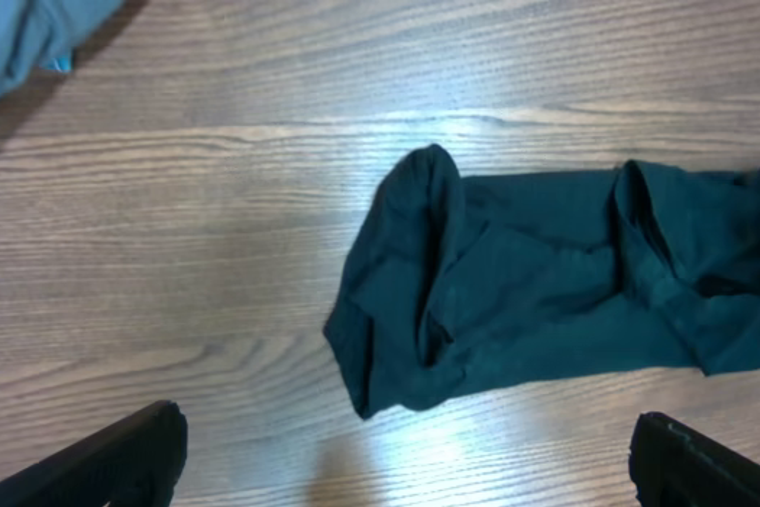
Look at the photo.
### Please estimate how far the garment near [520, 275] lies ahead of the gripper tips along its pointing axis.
26.6 cm or so.

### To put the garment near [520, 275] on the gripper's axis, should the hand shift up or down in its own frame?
Move the gripper down.

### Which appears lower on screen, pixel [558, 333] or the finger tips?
In the shot, the finger tips appear lower than pixel [558, 333].

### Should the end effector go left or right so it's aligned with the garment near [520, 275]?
Right, judging by the image.

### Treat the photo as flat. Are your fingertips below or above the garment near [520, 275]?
The fingertips appear below the garment near [520, 275] in the photo.

